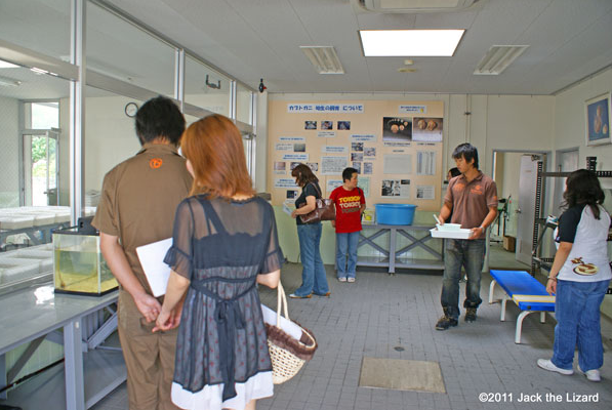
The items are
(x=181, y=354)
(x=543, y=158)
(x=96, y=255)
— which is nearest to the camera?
(x=181, y=354)

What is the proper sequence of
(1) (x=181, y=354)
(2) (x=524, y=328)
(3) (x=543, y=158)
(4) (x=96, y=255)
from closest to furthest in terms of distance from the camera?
(1) (x=181, y=354) < (4) (x=96, y=255) < (2) (x=524, y=328) < (3) (x=543, y=158)

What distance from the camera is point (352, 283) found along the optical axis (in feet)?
18.0

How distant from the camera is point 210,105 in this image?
5.26 meters

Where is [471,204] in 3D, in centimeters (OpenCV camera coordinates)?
(143, 0, 370)

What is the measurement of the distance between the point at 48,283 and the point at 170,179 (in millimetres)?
1682

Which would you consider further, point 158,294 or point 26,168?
point 26,168

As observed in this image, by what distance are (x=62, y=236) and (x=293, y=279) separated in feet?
11.5

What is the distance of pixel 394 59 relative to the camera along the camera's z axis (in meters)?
4.63

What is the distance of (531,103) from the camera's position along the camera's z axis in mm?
6215

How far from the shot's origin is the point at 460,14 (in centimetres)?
330

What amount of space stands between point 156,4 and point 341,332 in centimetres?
306

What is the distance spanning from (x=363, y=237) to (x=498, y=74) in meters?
2.76

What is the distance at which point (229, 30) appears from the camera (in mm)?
3829

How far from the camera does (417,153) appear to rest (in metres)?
6.38

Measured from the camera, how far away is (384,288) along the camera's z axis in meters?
5.25

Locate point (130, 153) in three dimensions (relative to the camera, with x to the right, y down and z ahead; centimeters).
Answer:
(-170, -50, 412)

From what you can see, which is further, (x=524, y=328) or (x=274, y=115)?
(x=274, y=115)

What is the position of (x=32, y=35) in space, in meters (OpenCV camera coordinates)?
(-1.63, -1.01, 2.53)

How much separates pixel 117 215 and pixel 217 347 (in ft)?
2.08

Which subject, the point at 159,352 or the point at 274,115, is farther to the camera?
the point at 274,115

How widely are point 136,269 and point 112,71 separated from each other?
8.30 ft

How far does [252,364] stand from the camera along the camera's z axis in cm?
149
